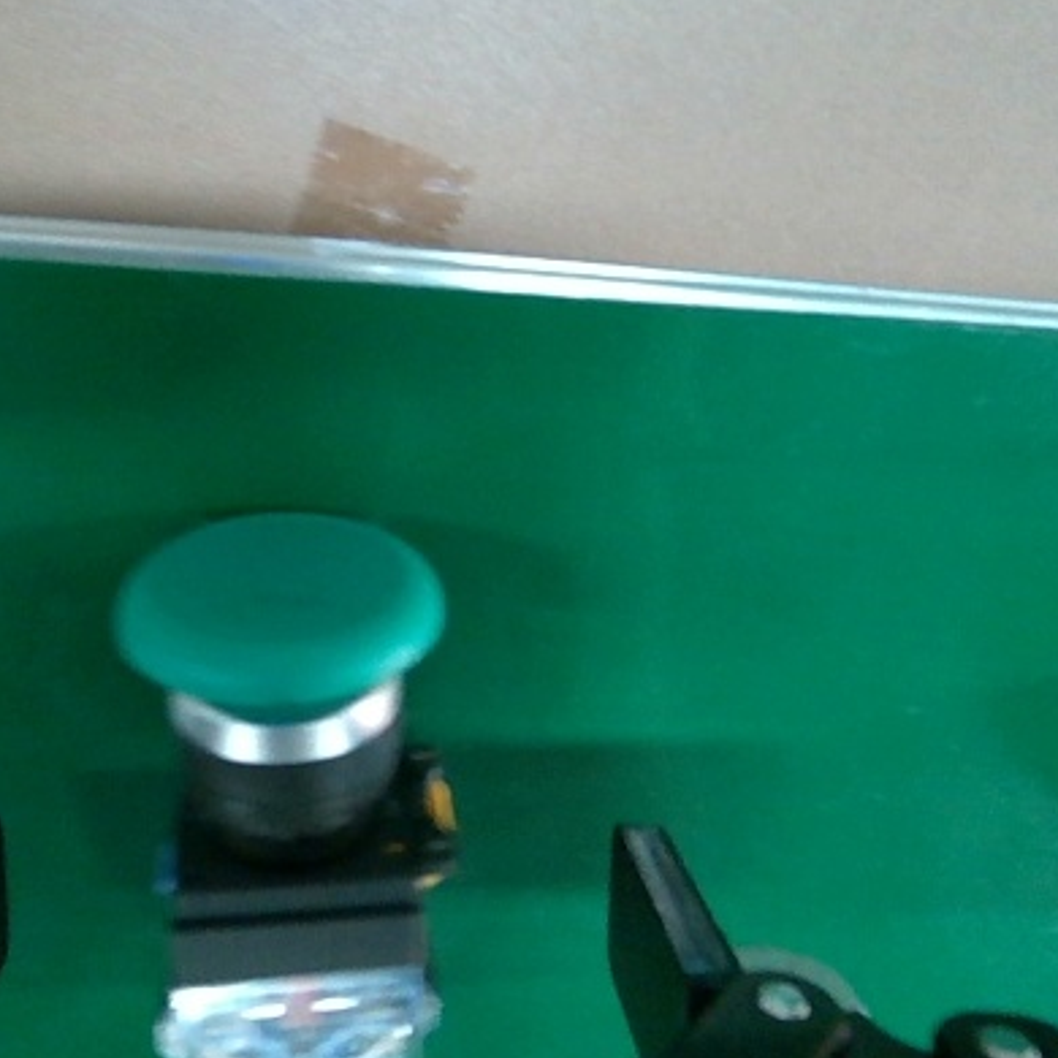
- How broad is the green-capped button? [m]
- 0.028 meters.
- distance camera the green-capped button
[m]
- 0.137 meters.
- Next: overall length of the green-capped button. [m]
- 0.043 meters.
